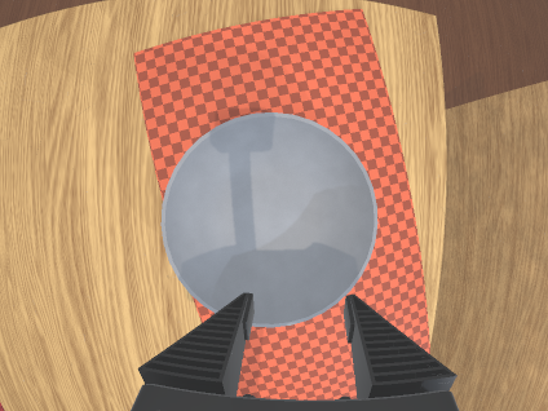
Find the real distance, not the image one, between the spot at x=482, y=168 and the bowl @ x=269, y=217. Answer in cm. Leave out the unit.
60.1

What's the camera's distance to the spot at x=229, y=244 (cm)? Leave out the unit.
26.3

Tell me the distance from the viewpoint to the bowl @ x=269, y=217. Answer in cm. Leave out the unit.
26.4

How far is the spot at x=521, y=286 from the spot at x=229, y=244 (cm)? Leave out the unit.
58.7

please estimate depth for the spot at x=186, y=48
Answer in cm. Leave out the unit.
24.8

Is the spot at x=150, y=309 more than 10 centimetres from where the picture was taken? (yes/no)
yes

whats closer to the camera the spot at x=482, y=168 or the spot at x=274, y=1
spot at x=274, y=1

